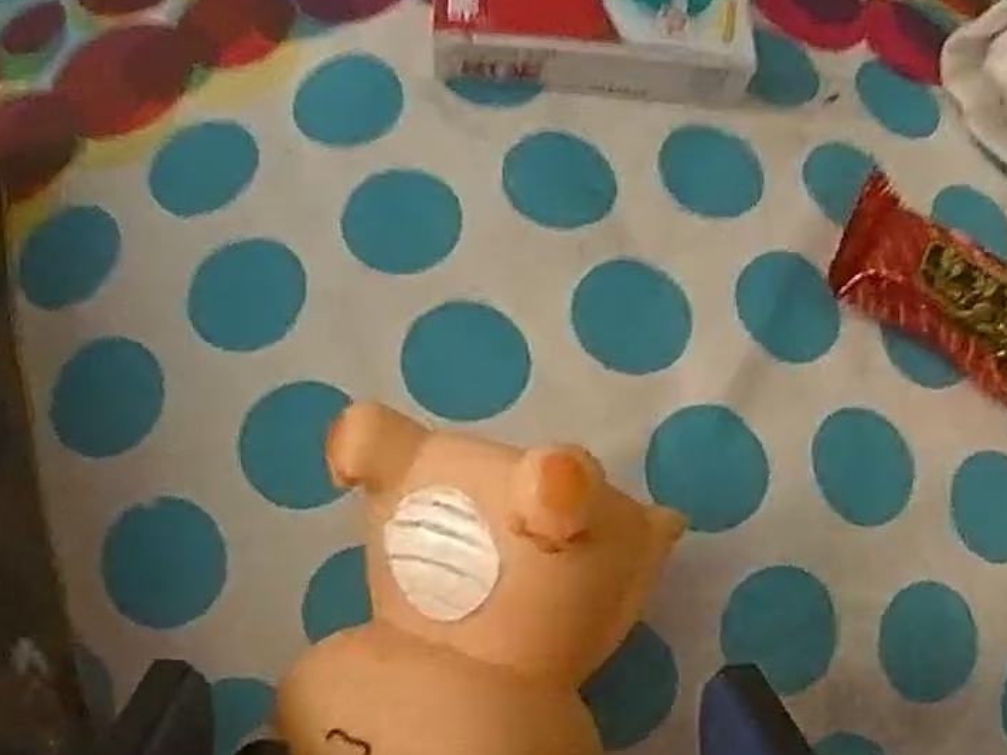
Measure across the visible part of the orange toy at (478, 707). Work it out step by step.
Actual span ≈ 4.4 cm
Edge pixels: (300, 656), (603, 744)
Apparent span = sqrt((603 - 300)^2 + (744 - 656)^2) = 316 px
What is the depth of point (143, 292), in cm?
16.6
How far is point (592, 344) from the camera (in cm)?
16.5
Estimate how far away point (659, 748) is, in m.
0.14
